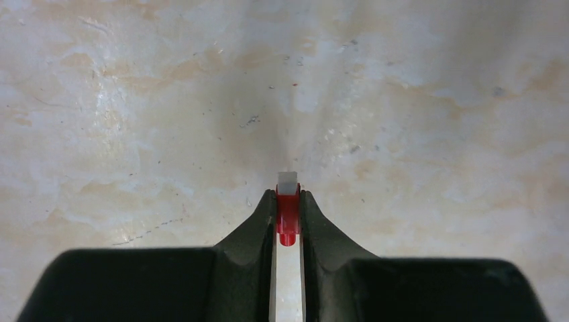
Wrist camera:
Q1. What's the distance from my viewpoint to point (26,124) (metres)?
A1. around 0.147 metres

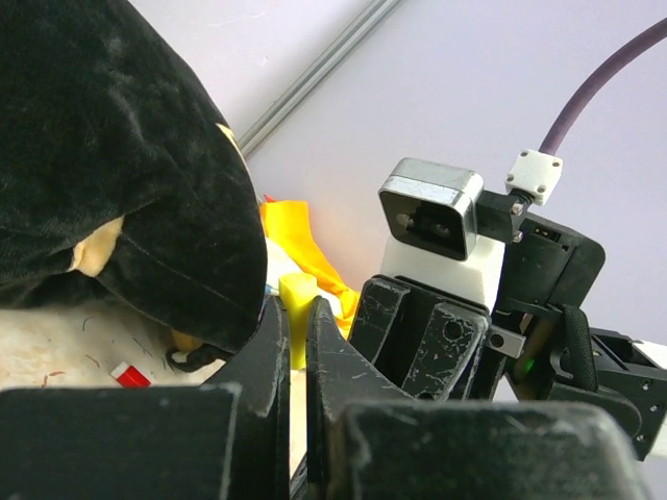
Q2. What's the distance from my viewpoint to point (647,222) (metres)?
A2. around 0.638 metres

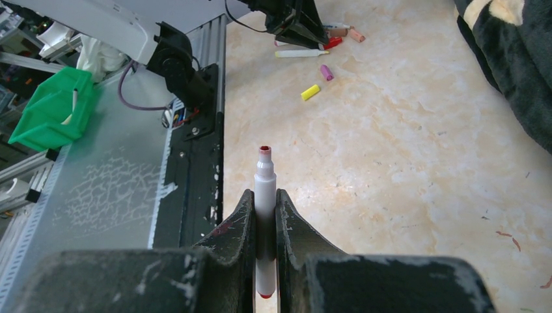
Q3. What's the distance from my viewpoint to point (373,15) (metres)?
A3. around 0.494 metres

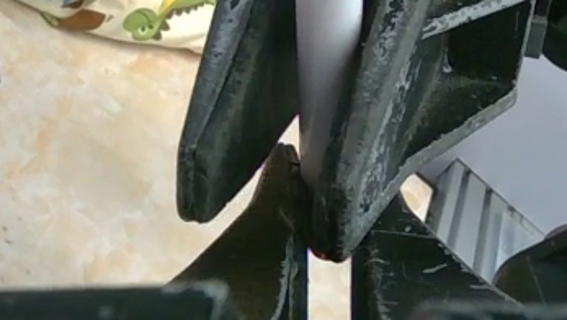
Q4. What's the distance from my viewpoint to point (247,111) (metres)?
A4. around 0.102 metres

